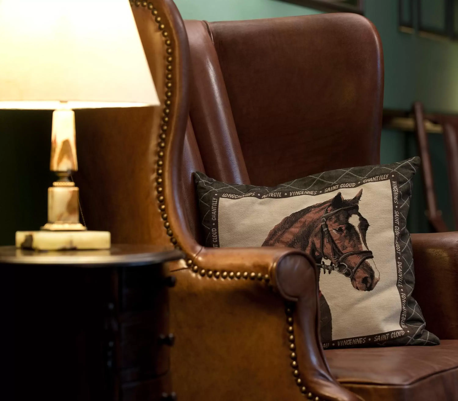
| sensor-to-chair backrest at pixel <282, 98> distance (m) | 2.63 |
| nearer to lens (the decorative throw pillow / point <10, 301>) | point <10, 301> |
| the chair armrest at pixel <250, 262> z distance from camera (m) | 1.86 |
| Euclidean distance the chair backrest at pixel <282, 98> to the decorative throw pillow at pixel <335, 245> (m) | 0.63 |
| point <391, 225> camera distance (m) | 2.15 |
